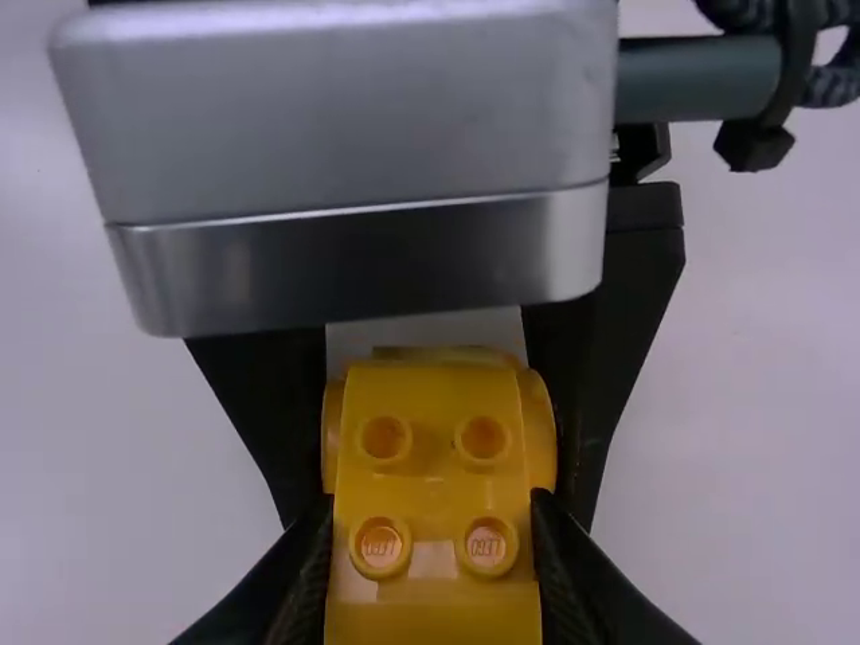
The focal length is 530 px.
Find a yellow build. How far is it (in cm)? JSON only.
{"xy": [440, 436], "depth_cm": 9.4}
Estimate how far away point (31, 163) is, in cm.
22.0
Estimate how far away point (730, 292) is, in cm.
18.7
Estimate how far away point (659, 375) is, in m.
0.169
